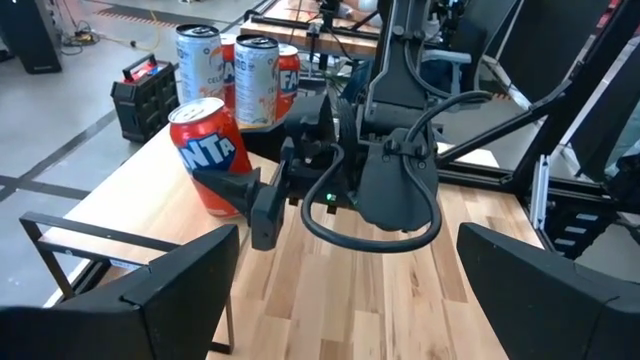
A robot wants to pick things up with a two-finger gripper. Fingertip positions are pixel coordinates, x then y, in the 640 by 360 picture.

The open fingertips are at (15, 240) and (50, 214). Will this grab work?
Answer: No

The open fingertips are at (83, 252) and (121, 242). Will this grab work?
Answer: No

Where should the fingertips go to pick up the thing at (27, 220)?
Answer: [[90, 272], [124, 227]]

